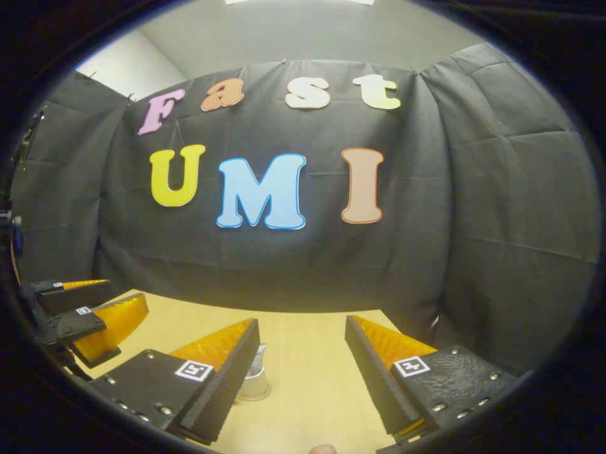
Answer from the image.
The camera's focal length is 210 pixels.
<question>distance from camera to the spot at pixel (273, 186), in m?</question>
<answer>0.714 m</answer>
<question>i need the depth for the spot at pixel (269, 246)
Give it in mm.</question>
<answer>722 mm</answer>
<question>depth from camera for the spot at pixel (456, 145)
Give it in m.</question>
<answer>0.565 m</answer>
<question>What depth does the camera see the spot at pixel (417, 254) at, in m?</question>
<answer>0.656 m</answer>
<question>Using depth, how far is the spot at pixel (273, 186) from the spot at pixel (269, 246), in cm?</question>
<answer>24.6 cm</answer>
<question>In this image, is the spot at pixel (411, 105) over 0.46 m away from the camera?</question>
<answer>Yes</answer>
